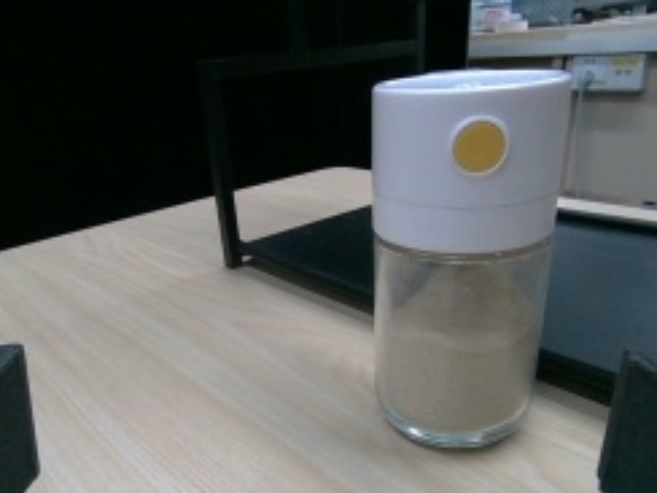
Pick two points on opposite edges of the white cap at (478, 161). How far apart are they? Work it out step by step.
True span ~ 5.7 cm
Edge pixels: (372, 161), (561, 161)
Apparent span = 561 - 372 = 189 px
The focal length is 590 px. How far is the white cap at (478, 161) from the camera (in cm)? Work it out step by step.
Distance = focal length * true span / apparent span = 590 * 5.7 / 189 = 17.8 cm
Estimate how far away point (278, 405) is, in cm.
25.4
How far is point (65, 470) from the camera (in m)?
0.229
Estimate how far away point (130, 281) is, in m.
0.412
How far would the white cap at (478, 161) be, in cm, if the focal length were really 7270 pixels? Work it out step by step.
Distance = focal length * true span / apparent span = 7270 * 5.7 / 189 = 219.3 cm
